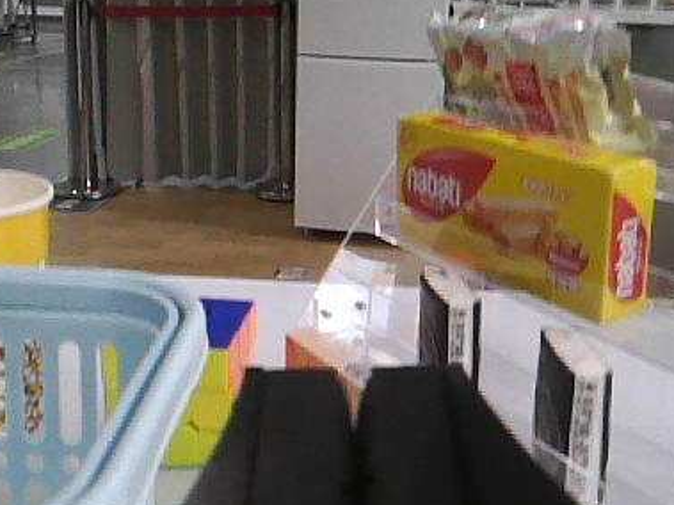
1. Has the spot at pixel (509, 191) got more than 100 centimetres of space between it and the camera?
no
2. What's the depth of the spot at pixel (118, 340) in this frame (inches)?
approx. 17.2 inches
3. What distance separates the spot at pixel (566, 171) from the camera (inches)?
approx. 19.7 inches
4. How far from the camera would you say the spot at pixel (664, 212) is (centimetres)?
approx. 50.8 centimetres
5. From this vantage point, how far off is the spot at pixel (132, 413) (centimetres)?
approx. 32.4 centimetres
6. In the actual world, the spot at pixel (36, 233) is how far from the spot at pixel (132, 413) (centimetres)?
approx. 31.5 centimetres
